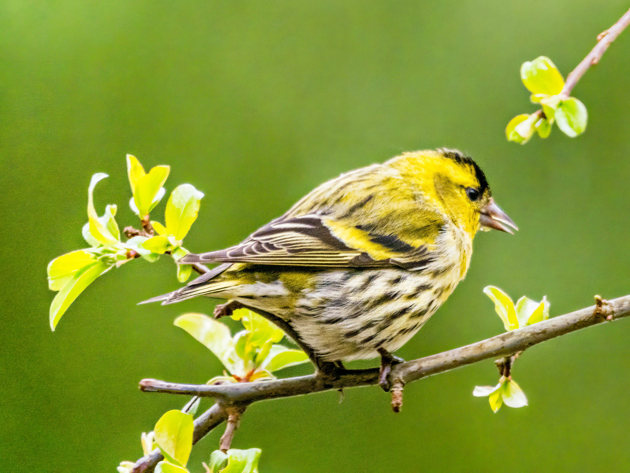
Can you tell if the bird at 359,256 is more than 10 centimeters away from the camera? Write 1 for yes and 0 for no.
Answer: 1
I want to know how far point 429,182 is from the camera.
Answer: 36.6 centimeters
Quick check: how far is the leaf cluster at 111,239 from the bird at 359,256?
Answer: 8.9 centimeters
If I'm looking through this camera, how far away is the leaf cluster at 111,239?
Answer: 27.3 centimeters
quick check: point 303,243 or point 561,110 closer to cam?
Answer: point 561,110
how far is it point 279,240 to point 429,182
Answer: 7.1 centimeters
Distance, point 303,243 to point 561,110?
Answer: 10.2 centimeters
